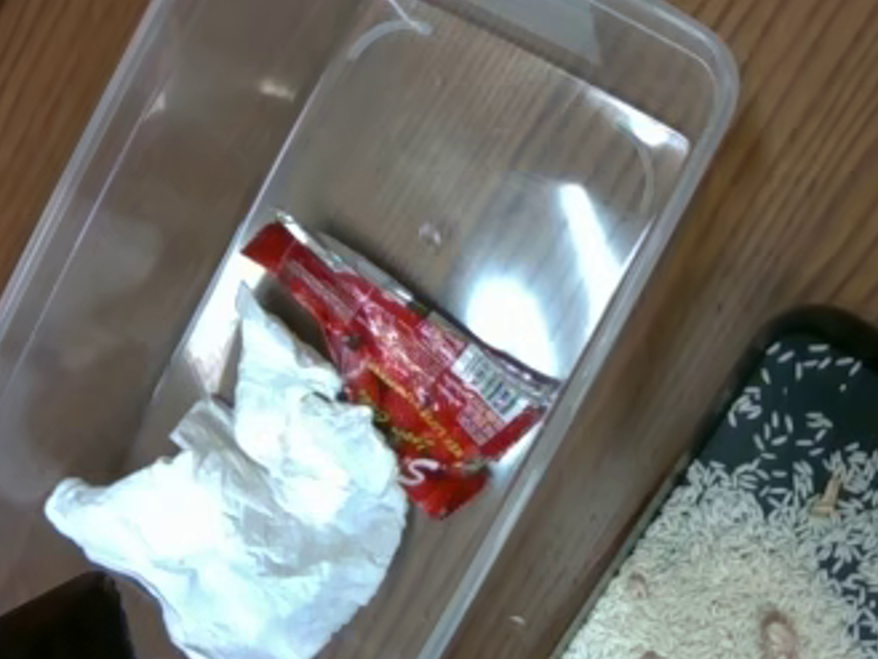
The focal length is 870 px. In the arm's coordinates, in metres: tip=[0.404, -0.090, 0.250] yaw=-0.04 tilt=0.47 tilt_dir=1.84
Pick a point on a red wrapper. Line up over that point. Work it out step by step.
Red wrapper: pixel (455, 398)
Going straight down, the gripper lands at: (640, 406)
Offset right in the image ≈ -0.072 m
Offset up in the image ≈ 0.003 m
Image right, in the arm's axes = (cos(yaw), sin(yaw)) = (cos(-0.04), sin(-0.04)) = (0.999, -0.040)
Image up, in the arm's axes = (-sin(yaw), cos(yaw)) = (0.040, 0.999)
Move = offset right * image right + offset up * image up = -0.072 * (0.999, -0.040) + 0.003 * (0.040, 0.999) = (-0.072, 0.006) m
Target = tip + move = (0.404, -0.090) + (-0.072, 0.006) = (0.332, -0.084) m
Length of the move = sqrt((-0.072)^2 + 0.006^2) = 0.072 m
Already lined up (within 0.02 m)? 0.072 >= 0.02, so no
